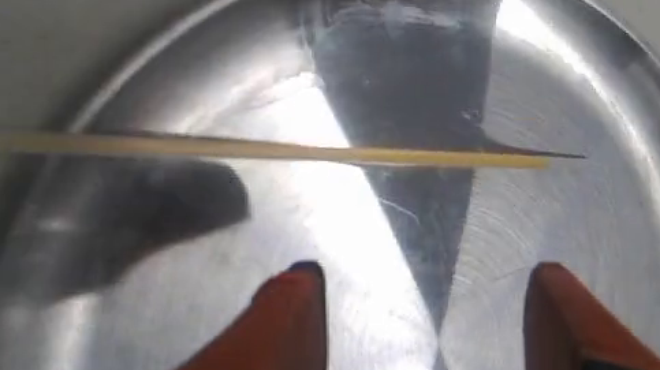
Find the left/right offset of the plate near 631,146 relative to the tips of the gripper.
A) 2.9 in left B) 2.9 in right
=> B)
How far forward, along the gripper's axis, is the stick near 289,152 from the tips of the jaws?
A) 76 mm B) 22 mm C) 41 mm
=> A)
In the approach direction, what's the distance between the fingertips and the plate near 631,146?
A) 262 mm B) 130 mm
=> B)
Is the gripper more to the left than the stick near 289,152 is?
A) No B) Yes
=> A)
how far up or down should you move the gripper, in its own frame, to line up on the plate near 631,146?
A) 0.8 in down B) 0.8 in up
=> A)
